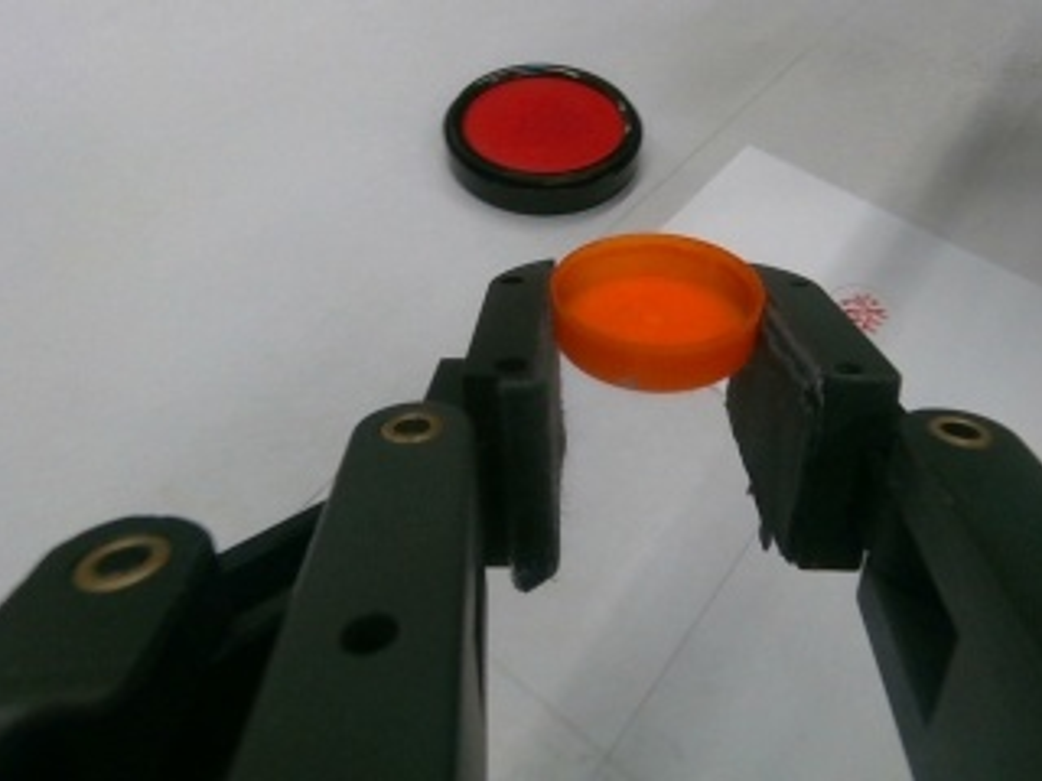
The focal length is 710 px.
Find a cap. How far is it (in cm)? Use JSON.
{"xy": [545, 125], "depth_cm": 24.3}
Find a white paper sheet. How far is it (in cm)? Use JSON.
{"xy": [1004, 353], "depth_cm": 21.2}
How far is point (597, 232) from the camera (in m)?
0.231
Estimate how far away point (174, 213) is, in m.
0.225
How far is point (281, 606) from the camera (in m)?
0.070
